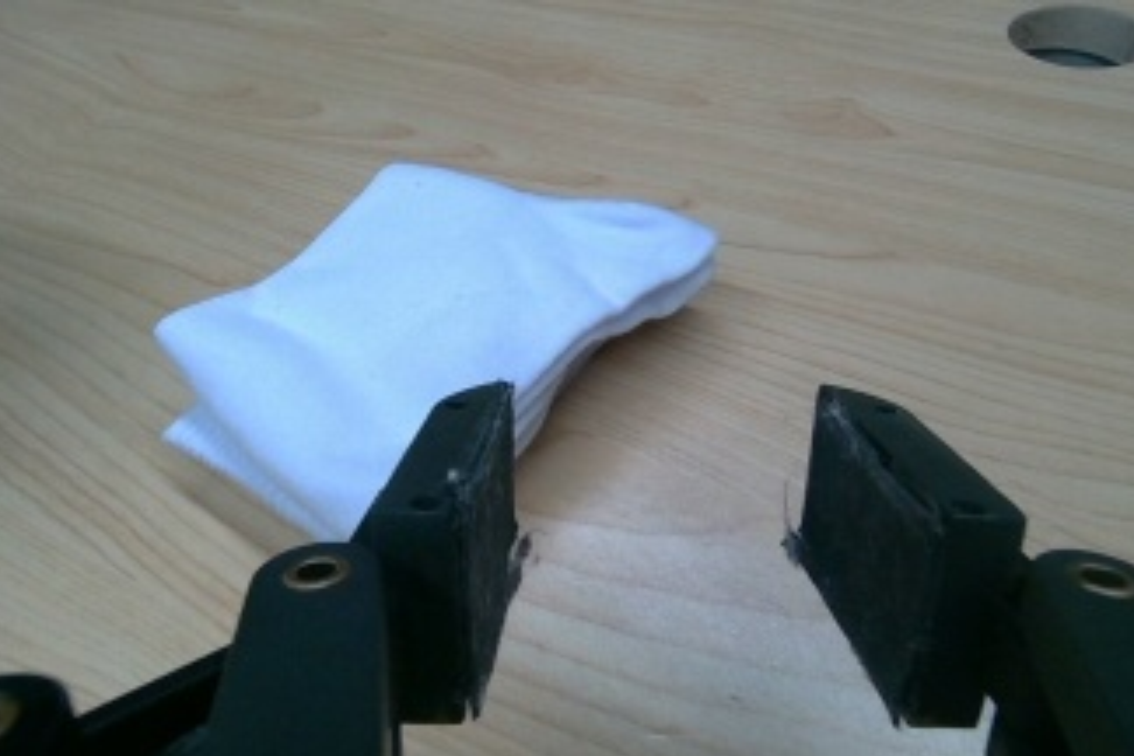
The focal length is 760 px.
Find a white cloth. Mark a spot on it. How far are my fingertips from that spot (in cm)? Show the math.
Where the fingertips would meet: at (660, 464), depth ≈ 11.2 cm
White cloth: at (463, 281), depth ≈ 17.6 cm
Forward = object depth - fingertip depth = 17.6 - 11.2 = 6.4 cm
Right of the fingertips ≈ -4.0 cm
Down from the fingertips ≈ -3.8 cm
Total distance = sqrt(forward^2 + right^2 + down^2) = sqrt(6.4^2 + (-4.0)^2 + (-3.8)^2) = 8.4 cm
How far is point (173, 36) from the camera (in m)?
0.371
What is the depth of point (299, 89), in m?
0.323
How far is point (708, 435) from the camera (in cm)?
18.7
